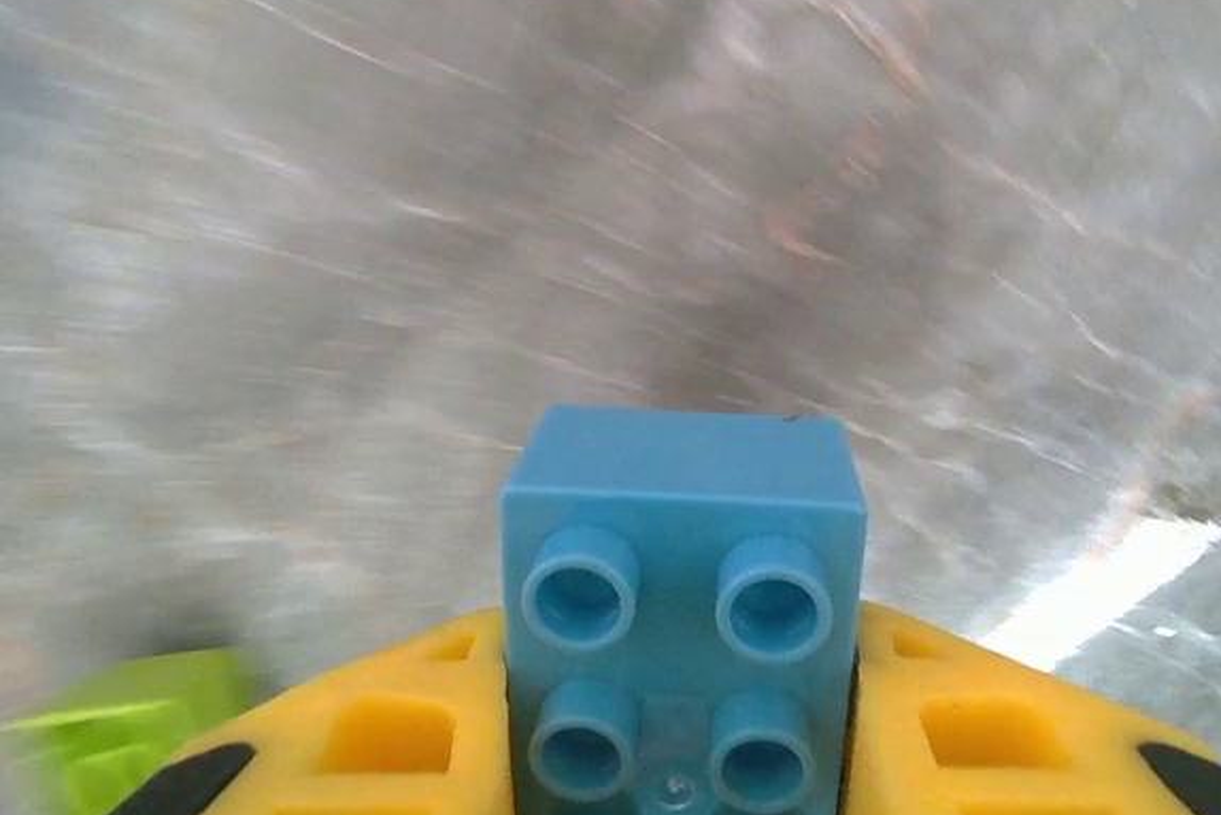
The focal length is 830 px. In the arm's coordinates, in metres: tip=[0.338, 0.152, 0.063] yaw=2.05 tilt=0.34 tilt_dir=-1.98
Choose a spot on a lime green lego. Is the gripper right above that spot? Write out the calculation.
Lime green lego: at (107, 737)
Going straight down, the gripper lands at: (692, 650)
Error right in the picture: about -0.117 m
Error up in the picture: about -0.049 m
Picture right, in the arm's axes = (cos(yaw), sin(yaw)) = (cos(2.05), sin(2.05)) = (-0.461, 0.887)
Picture up, in the arm's axes = (-sin(yaw), cos(yaw)) = (-0.887, -0.461)
Move = error right * picture right + error up * picture up = -0.117 * (-0.461, 0.887) + (-0.049) * (-0.887, -0.461) = (0.097, -0.081) m
New position = tip + move = (0.338, 0.152) + (0.097, -0.081) = (0.435, 0.071) m
Distance to move = sqrt(0.097^2 + (-0.081)^2) = 0.126 m
Lined up (within 0.02 m)? 0.126 >= 0.02, so no
